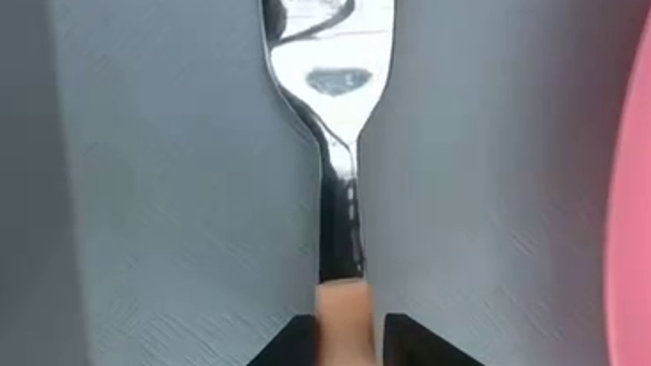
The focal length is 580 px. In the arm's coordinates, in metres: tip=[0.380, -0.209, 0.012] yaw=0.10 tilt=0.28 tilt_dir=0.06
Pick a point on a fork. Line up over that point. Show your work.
Fork: pixel (332, 75)
Going straight down, the gripper lands at: (340, 340)
Gap right in the image ≈ 0.001 m
Gap up in the image ≈ 0.048 m
Image right, in the arm's axes = (cos(yaw), sin(yaw)) = (cos(0.10), sin(0.10)) = (0.995, 0.100)
Image up, in the arm's axes = (-sin(yaw), cos(yaw)) = (-0.100, 0.995)
Move = gap right × image right + gap up × image up = 0.001 × (0.995, 0.100) + 0.048 × (-0.100, 0.995) = (-0.004, 0.048) m
Target = tip + move = (0.380, -0.209) + (-0.004, 0.048) = (0.376, -0.161) m
Distance to move = √((-0.004)² + 0.048²) = 0.048 m
Lined up to begin with (within 0.02 m)? 0.048 ≥ 0.02, so no
